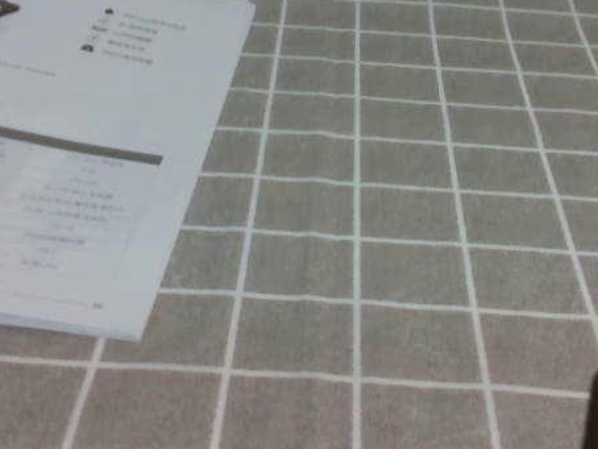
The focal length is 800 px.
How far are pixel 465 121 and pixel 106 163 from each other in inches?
7.44

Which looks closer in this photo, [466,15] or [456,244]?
[456,244]

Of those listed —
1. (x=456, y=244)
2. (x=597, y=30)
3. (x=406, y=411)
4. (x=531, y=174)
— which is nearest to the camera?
(x=406, y=411)

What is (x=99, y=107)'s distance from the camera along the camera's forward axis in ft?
1.35

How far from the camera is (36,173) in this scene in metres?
0.37

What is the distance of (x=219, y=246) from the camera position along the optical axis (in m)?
0.34

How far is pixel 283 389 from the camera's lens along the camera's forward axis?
291 millimetres

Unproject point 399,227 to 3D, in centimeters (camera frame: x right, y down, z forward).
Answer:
(4.6, 0.1, 36.1)

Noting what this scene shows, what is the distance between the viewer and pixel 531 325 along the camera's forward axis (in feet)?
1.05

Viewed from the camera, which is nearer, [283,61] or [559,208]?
[559,208]

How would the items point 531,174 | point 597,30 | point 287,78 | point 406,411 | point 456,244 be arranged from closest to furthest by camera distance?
point 406,411
point 456,244
point 531,174
point 287,78
point 597,30

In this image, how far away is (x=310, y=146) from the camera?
1.322 ft

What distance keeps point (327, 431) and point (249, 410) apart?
0.03 m

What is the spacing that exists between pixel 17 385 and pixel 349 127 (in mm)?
211

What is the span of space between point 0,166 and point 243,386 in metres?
0.16

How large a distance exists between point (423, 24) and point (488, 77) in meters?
0.07

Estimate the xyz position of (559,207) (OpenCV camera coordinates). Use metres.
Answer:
(0.124, -0.008, 0.379)

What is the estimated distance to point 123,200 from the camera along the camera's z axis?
361 mm

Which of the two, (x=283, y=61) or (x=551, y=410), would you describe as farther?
(x=283, y=61)

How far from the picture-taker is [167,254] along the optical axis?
0.34 meters

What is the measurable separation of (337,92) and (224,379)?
20.4 cm

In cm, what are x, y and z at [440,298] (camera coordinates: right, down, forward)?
(5.9, 3.1, 32.9)

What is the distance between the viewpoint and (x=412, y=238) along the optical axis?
35.5 cm
